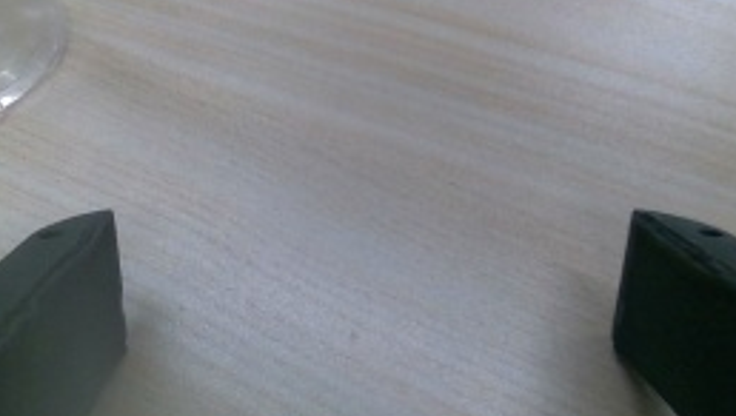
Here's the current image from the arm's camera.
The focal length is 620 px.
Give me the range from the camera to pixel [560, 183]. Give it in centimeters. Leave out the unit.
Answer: 11.9
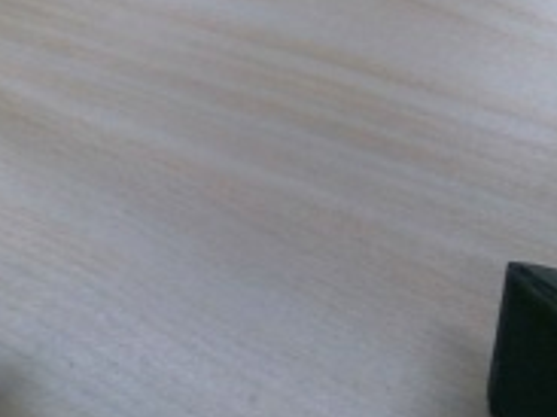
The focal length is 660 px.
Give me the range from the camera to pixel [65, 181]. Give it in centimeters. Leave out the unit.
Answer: 11.9
